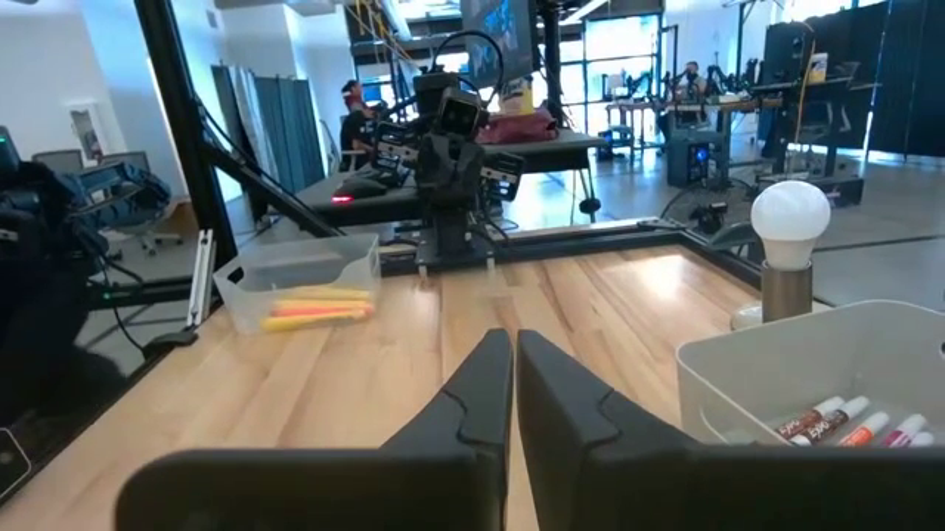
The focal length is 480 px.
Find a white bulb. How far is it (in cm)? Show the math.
Location: (792, 205)
Edges: (767, 259), (806, 183)
Size in pixels = √((806 − 767)² + (259 − 183)²) = 85 px
True size ≈ 7.1 cm
Distance from the camera = focal length × true size / size in pixels = 480 × 7.1 / 85 = 40.1 cm
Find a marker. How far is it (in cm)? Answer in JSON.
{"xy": [802, 422], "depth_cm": 33.5}
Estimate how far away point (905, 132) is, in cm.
417.0
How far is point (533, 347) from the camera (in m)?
0.094
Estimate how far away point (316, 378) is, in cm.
48.5
